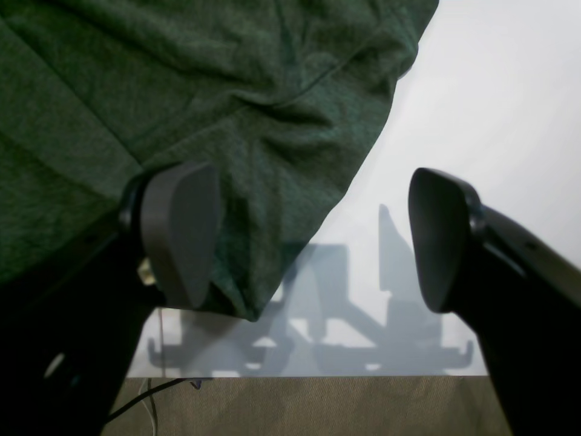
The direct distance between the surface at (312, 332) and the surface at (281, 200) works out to 0.079 meters.
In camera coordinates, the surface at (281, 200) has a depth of 0.170 meters.
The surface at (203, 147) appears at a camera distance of 0.168 meters.
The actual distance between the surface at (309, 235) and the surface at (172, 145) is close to 0.082 meters.
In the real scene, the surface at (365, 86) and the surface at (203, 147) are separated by 0.085 meters, point to point.
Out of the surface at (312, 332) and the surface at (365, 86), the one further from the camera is the surface at (312, 332).
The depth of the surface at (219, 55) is 0.157 meters.
